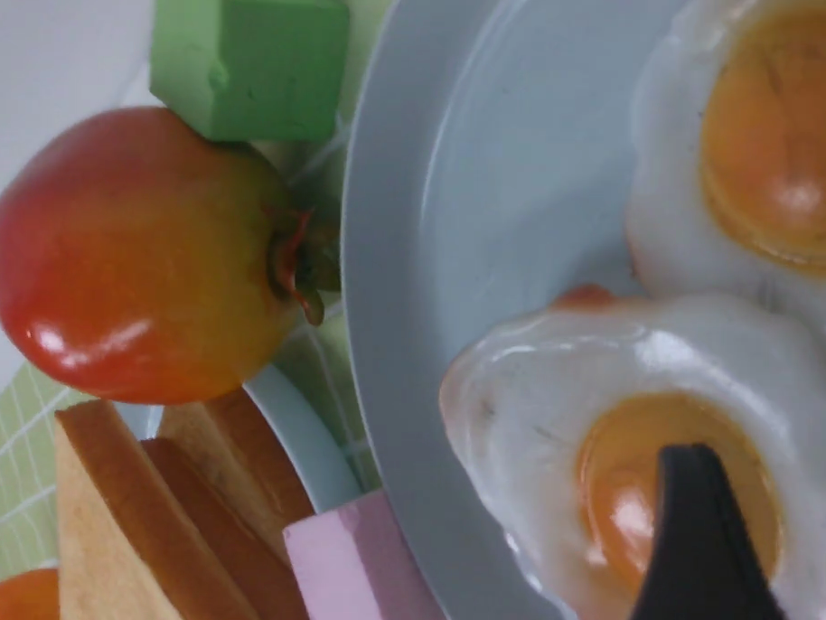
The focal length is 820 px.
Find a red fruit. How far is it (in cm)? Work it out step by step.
Location: (143, 223)
Edge pixels: (132, 109), (146, 402)
Apparent size = √((146 − 132)² + (402 − 109)²) = 293 px
Actual size ≈ 7.3 cm
Distance from the camera = focal length × actual size / apparent size = 820 × 7.3 / 293 = 20.4 cm
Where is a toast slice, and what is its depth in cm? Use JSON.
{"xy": [143, 571], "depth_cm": 23.4}
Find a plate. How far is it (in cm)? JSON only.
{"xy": [492, 155], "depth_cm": 18.1}
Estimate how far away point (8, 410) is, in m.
0.507
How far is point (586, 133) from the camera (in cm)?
16.3
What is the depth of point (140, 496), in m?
0.246
